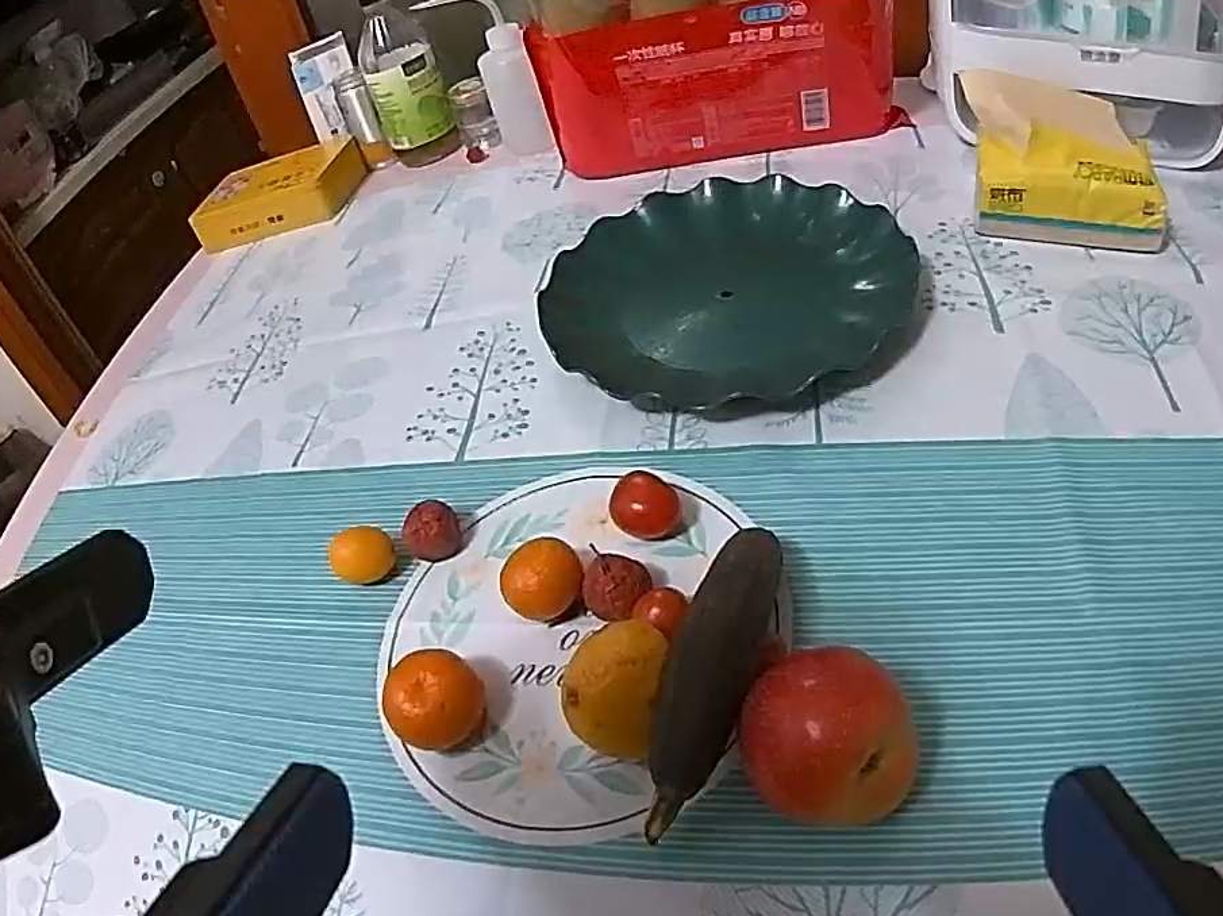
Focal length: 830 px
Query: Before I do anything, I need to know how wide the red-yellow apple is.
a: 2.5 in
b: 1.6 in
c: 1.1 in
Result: a
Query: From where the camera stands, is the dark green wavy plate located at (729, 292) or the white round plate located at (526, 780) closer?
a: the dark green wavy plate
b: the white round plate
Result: b
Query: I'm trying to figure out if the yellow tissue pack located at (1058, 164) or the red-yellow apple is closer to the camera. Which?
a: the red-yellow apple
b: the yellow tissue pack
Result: a
